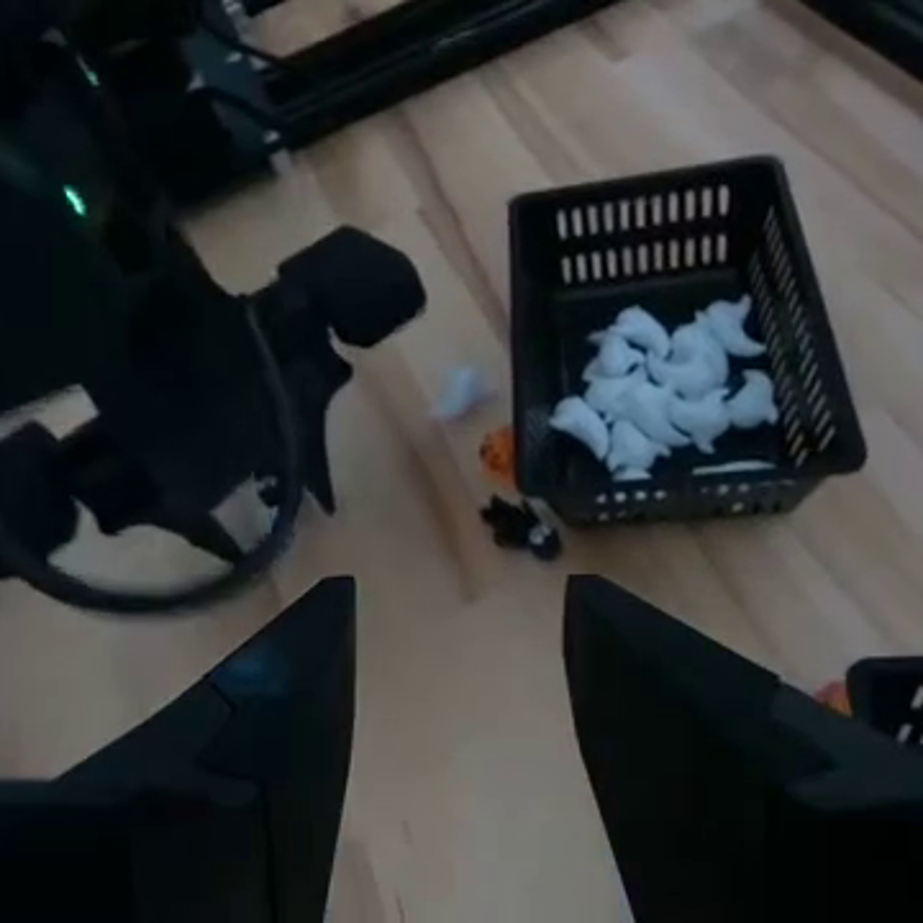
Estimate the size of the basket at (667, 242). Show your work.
Real span ≈ 11.1 cm
Edge pixels: (514, 375), (828, 324)
Apparent span = √((828 − 514)² + (375 − 324)²) = 318 px
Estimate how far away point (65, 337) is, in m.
0.20
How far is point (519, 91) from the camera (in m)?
0.50
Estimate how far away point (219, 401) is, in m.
0.25
